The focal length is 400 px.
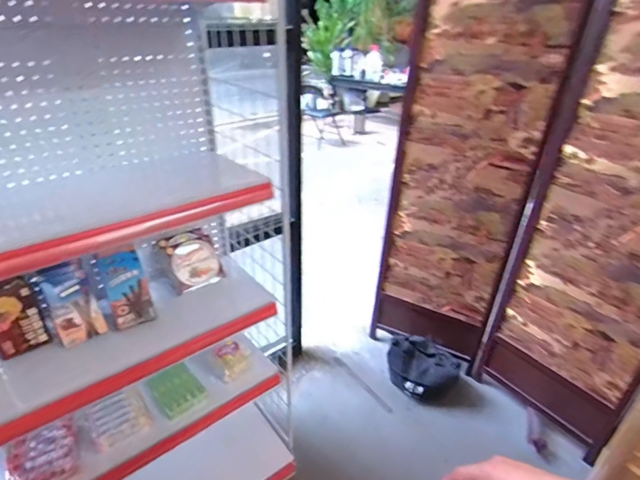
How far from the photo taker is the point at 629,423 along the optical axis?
4.182 ft

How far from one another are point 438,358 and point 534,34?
3.879ft

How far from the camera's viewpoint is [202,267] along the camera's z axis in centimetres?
103.2

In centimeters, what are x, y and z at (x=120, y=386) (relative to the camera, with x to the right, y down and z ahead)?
(-43.7, 32.1, 87.9)

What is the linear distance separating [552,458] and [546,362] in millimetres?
363

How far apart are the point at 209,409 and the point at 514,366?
1176 mm

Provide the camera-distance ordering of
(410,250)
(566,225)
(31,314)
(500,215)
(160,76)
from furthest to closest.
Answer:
(410,250)
(500,215)
(566,225)
(160,76)
(31,314)

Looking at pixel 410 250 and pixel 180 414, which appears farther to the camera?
pixel 410 250

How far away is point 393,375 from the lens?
5.647ft

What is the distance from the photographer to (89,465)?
880 mm

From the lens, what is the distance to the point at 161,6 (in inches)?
33.73

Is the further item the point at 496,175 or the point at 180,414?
the point at 496,175

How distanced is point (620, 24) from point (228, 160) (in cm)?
104.2

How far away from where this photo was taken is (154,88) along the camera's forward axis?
36.46 inches

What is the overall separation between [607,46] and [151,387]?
148.2cm

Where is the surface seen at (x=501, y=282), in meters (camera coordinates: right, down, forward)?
(0.684, 0.159, 1.510)

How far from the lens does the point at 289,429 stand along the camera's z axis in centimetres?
130.0

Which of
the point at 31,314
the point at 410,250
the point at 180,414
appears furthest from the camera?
the point at 410,250

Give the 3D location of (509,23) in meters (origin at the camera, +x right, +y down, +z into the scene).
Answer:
(0.537, -0.615, 1.137)

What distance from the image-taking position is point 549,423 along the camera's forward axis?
4.974ft

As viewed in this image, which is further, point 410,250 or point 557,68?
point 410,250

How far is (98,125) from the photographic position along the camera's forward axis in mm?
881

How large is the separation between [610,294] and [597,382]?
0.33m
